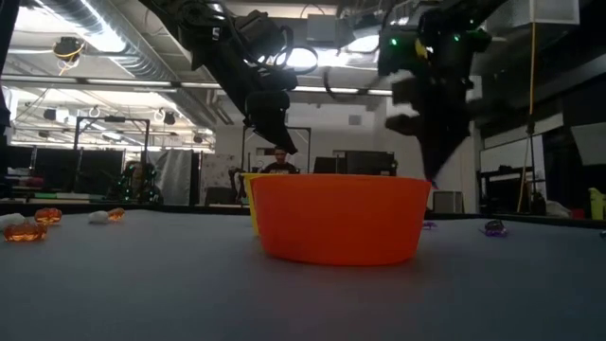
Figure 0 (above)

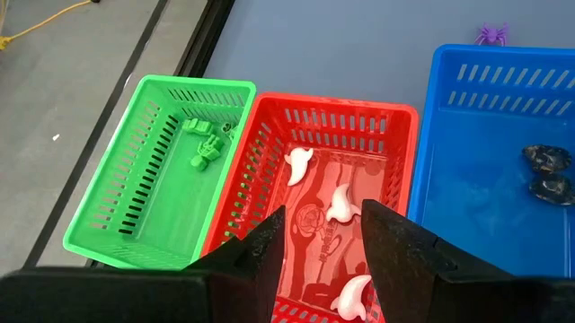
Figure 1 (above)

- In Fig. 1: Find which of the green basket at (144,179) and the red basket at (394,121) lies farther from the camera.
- the green basket
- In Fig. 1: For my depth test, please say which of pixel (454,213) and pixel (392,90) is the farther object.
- pixel (392,90)
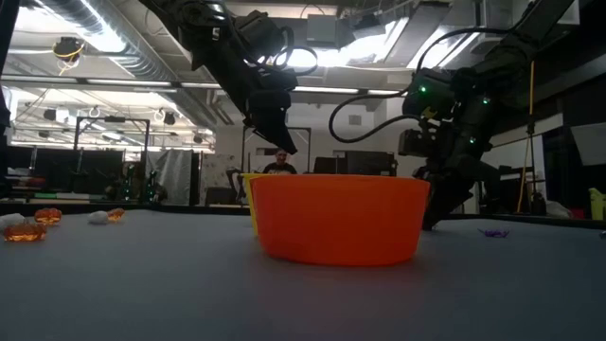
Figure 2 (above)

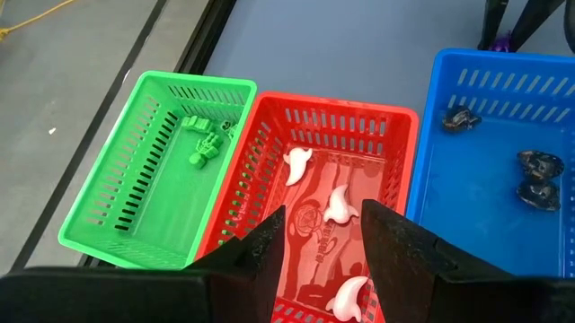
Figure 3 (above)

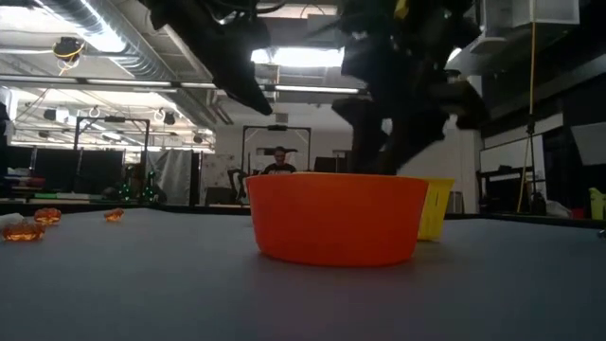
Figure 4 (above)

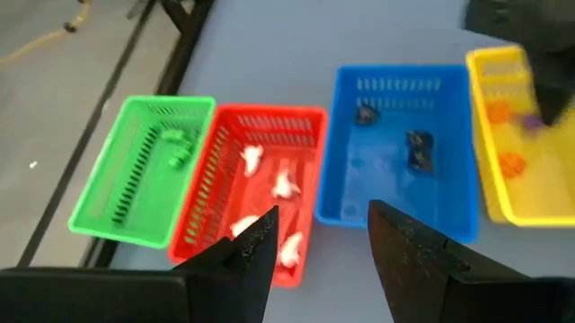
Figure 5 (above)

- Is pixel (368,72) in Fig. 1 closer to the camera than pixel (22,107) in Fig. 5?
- yes
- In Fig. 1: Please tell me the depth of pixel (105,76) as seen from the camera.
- approx. 1.294 m
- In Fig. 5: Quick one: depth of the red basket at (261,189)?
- approx. 0.301 m
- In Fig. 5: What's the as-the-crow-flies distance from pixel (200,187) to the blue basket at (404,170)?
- approx. 0.193 m
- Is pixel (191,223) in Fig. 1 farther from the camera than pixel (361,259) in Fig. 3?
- yes
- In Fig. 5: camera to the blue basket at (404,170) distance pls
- approx. 0.278 m
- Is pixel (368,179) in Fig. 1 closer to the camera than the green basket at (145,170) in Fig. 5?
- yes
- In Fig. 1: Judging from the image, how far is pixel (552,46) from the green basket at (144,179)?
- approx. 0.359 m
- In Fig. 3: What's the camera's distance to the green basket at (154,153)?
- approx. 0.268 m
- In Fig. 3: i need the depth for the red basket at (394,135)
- approx. 0.200 m
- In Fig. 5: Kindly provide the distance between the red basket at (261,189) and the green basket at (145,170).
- approx. 0.147 m
